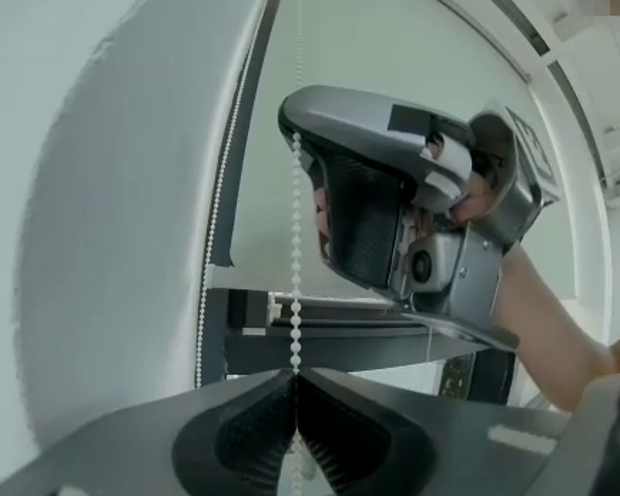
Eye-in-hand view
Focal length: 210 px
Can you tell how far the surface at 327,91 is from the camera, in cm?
10.5 cm.
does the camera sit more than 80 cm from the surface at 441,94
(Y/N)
N
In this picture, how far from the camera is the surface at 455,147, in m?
It's about 0.105 m away.
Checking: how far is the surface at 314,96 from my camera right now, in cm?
About 10.5 cm.
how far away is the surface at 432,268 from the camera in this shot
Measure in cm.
Approximately 10.8 cm.
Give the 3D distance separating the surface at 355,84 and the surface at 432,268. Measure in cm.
Best guess: 33.3 cm.
